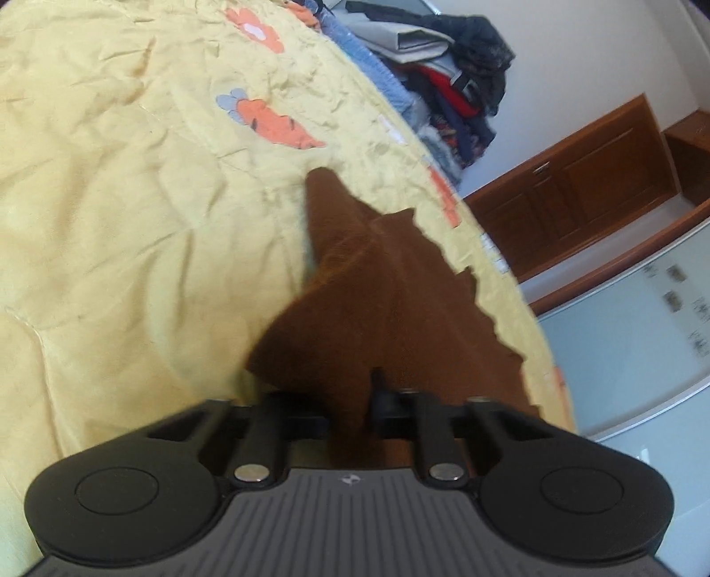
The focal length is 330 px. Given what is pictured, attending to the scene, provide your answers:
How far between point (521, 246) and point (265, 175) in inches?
105.56

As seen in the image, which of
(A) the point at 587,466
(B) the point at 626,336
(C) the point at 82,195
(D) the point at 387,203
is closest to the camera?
(A) the point at 587,466

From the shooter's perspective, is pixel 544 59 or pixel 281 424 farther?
pixel 544 59

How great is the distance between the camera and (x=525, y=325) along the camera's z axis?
595 millimetres

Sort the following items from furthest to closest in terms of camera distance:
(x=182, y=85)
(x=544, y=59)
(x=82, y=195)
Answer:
(x=544, y=59), (x=182, y=85), (x=82, y=195)

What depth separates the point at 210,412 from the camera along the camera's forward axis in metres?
0.08

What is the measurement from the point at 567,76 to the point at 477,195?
120.3 centimetres

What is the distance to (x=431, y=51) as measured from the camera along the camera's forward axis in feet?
4.49

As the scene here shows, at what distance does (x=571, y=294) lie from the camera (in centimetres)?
136.7

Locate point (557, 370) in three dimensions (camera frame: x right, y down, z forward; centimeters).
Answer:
(54.3, 19.4, 73.4)

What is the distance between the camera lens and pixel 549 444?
0.06m

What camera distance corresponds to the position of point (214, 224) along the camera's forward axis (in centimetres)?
14.2

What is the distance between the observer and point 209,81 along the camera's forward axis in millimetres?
182

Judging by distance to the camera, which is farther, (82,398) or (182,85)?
(182,85)

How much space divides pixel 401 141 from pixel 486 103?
4.977 feet

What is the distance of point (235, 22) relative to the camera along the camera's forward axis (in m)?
0.25

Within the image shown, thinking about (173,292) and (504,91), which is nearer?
(173,292)

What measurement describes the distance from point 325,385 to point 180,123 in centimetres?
15.7

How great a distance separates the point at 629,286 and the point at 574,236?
1299mm

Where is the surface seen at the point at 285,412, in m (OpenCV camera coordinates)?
(-0.018, 0.033, 0.088)

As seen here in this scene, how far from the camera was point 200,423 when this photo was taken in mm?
76

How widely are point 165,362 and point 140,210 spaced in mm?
64

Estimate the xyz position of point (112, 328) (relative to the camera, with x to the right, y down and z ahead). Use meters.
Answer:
(-0.079, 0.011, 0.090)
